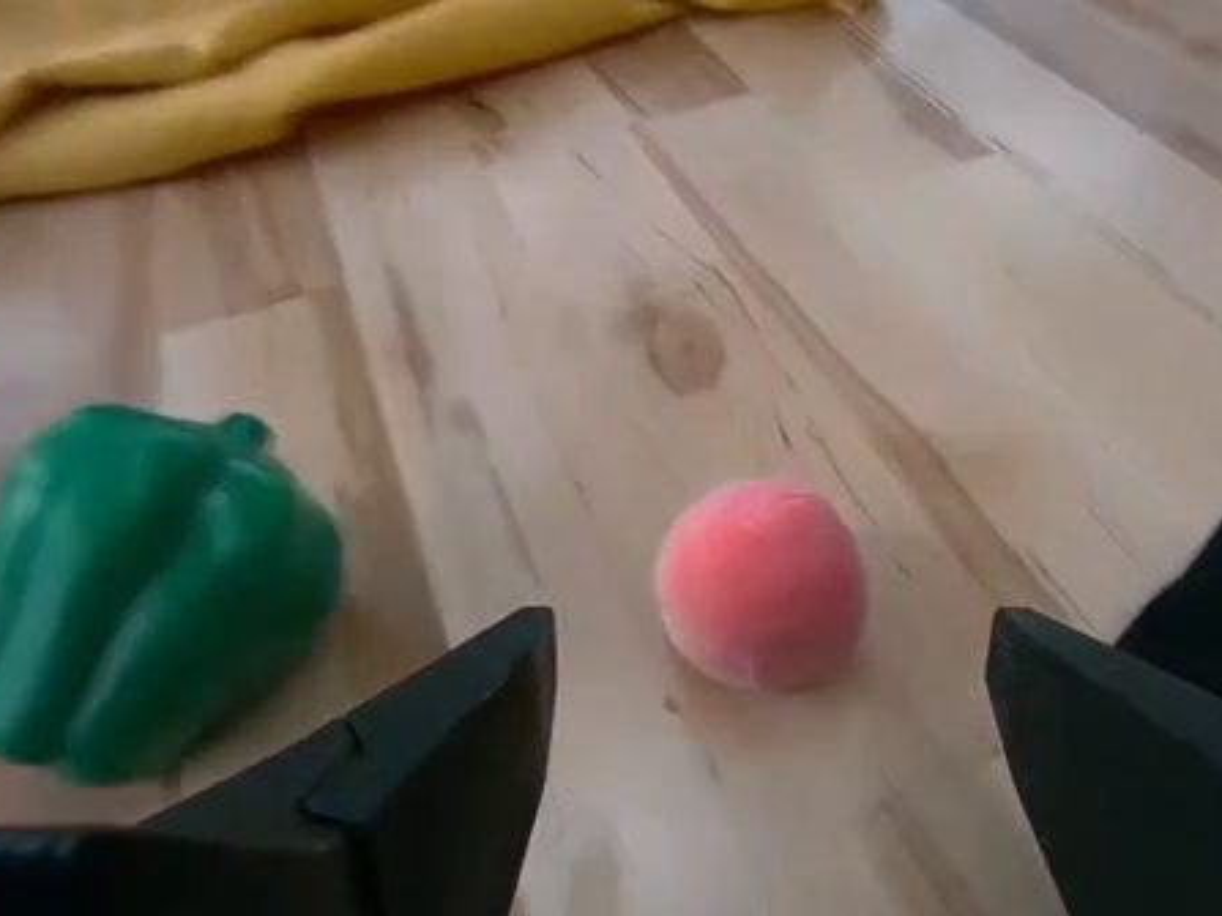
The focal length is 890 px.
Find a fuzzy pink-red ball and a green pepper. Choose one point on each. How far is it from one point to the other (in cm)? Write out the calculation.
Fuzzy pink-red ball: pixel (764, 602), depth ≈ 13.0 cm
Green pepper: pixel (154, 572), depth ≈ 12.0 cm
Offset in the image plane ≈ 8.4 cm
Depth offset = 13.0 - 12.0 = 1.0 cm
Straight-line distance = √(offset in the image plane² + depth offset²) = √(8.4² + 1.0²) = 8.5 cm
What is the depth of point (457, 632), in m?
0.152
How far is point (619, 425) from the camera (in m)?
0.182
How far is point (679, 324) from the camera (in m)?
0.202
